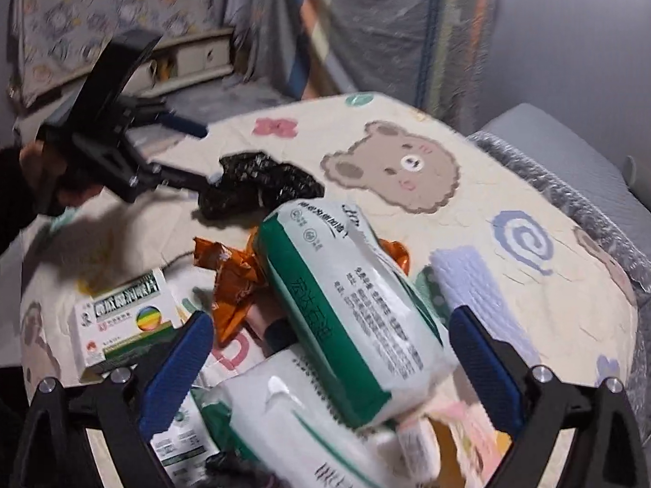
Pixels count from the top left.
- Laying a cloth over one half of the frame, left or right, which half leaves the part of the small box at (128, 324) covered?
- Left
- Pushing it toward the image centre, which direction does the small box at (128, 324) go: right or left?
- Right
